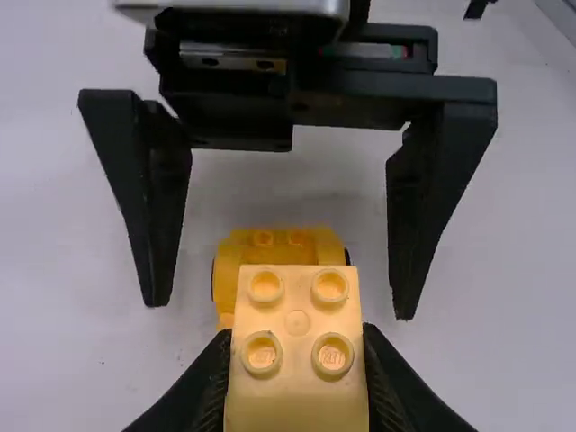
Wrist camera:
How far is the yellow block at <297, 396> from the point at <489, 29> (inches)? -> 13.9
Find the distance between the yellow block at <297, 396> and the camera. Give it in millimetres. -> 77
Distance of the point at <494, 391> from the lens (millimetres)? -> 148
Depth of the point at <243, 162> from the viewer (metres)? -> 0.218
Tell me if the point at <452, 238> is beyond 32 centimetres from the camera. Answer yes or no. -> no
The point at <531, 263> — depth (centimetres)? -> 18.1
